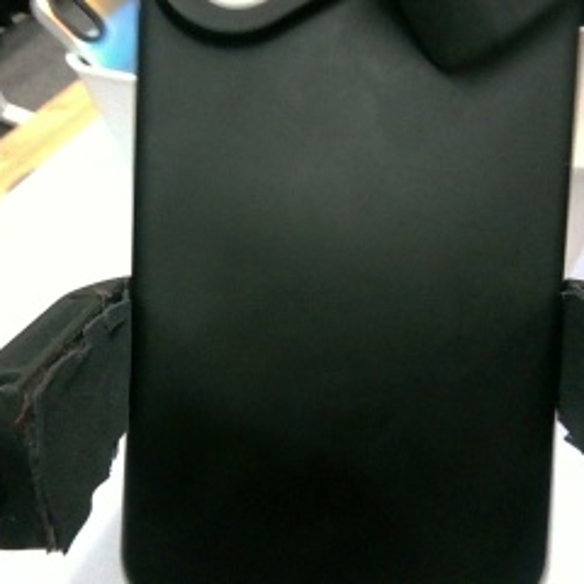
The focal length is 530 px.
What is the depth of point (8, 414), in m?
0.064
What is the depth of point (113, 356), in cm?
8.7
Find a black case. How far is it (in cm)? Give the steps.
Position in the image: (349, 205)
Edge pixels: (134, 285), (557, 299)
Size in pixels = sqrt((557 - 134)^2 + (299 - 285)^2) = 423 px
Physical size: about 7.2 cm
Depth = focal length * physical size / size in pixels = 530 * 7.2 / 423 = 9.0 cm
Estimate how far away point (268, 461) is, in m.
0.090
